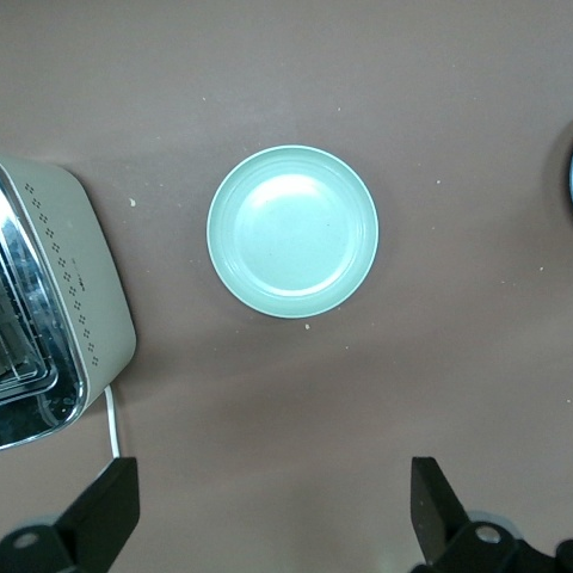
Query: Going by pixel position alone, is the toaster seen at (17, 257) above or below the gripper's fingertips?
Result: Above.
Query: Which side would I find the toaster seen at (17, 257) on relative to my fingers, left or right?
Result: Left.
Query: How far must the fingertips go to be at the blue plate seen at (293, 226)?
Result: 409 mm.
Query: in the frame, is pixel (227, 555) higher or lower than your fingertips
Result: Lower.
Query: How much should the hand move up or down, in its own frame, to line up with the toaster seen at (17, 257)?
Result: Up by 72 mm.
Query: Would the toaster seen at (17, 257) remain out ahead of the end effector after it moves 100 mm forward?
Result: Yes.
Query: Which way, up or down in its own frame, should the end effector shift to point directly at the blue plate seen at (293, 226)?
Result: Up.
